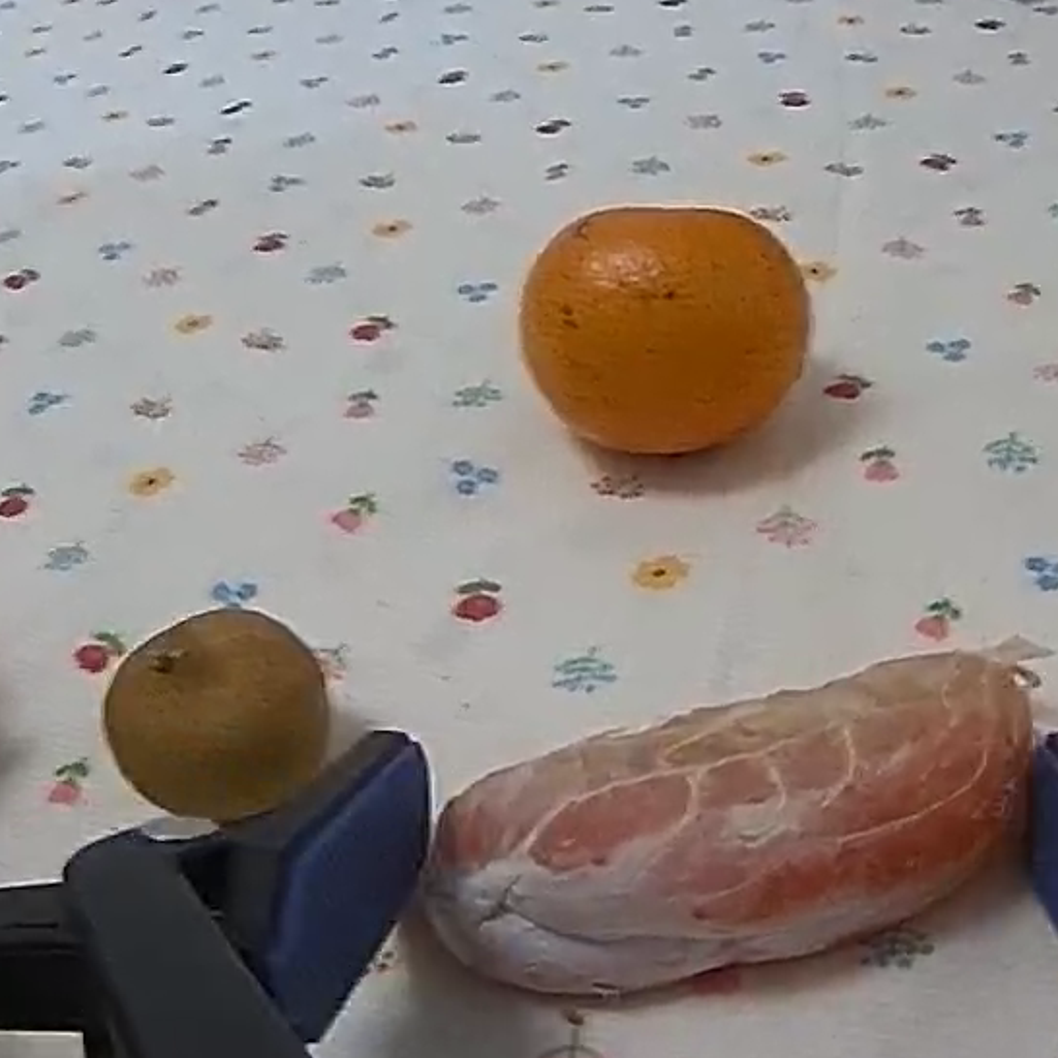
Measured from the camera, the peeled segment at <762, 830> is 14 cm away.
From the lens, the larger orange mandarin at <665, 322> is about 20 cm away.
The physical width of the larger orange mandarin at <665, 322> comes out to 4 cm.
